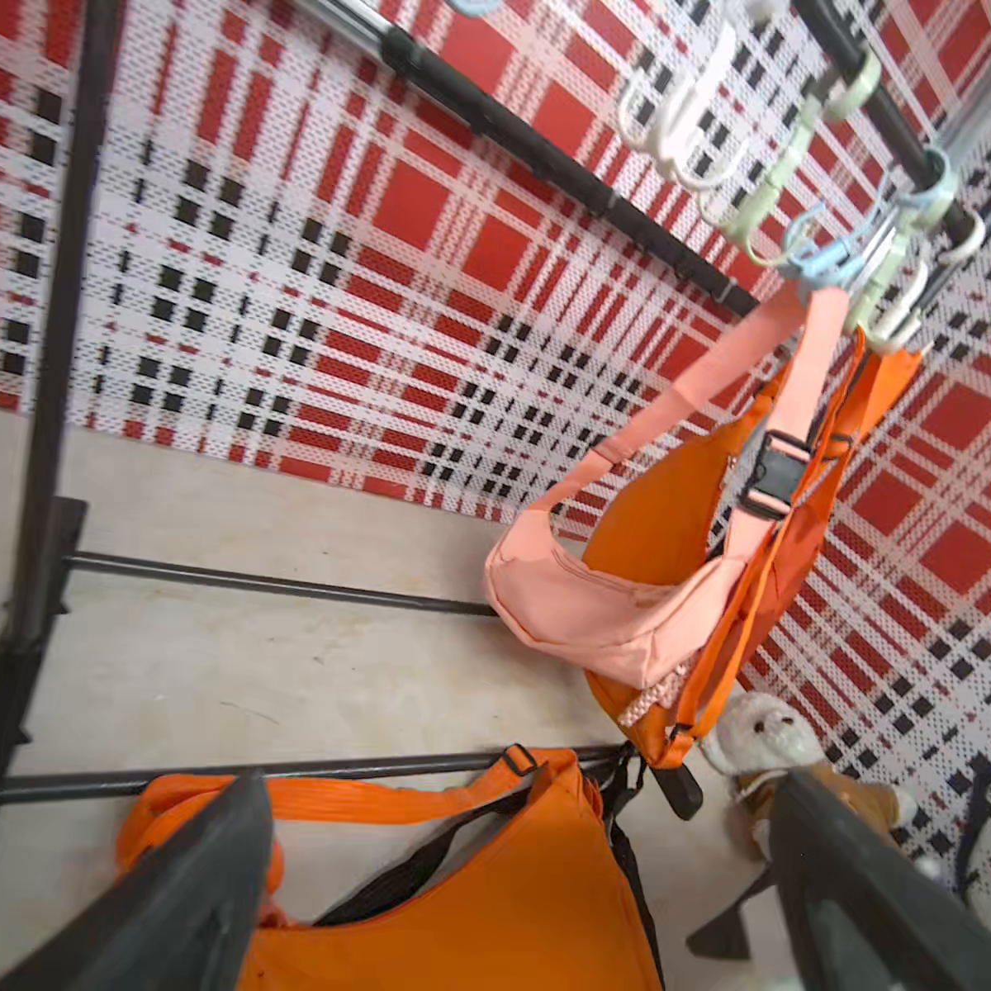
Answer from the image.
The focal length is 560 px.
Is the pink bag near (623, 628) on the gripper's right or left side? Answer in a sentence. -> The side of the gripper that the pink bag near (623, 628) is on is the right.
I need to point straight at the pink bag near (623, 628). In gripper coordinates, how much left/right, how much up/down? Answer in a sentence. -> To center the pink bag near (623, 628) on the tool axis, the gripper moves 9.5cm to the right and 24.6cm down.
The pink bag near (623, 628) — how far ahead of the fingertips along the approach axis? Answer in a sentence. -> Depth-wise, along the approach, the pink bag near (623, 628) lies in front of the fingers by 33.8cm.
